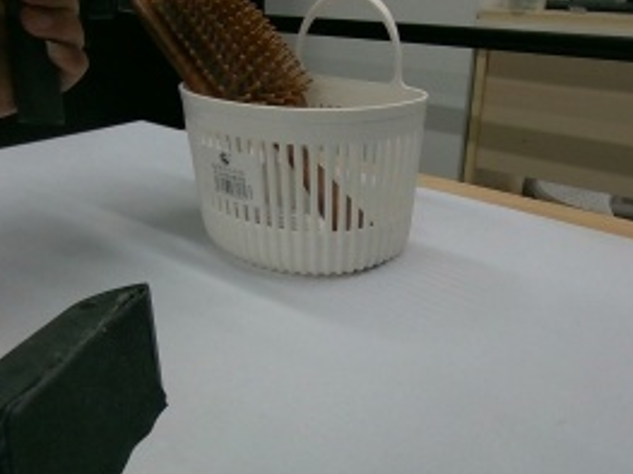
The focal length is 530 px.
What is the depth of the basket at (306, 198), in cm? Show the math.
Physical span ~ 13.7 cm
Edges: (193, 158), (421, 118)
Apparent span = sqrt((421 - 193)**2 + (158 - 118)**2) = 231 px
Distance from the camera = focal length * physical span / apparent span = 530 * 13.7 / 231 = 31.4 cm
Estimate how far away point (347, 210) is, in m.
0.298
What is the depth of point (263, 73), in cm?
34.1
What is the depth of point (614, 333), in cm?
27.2
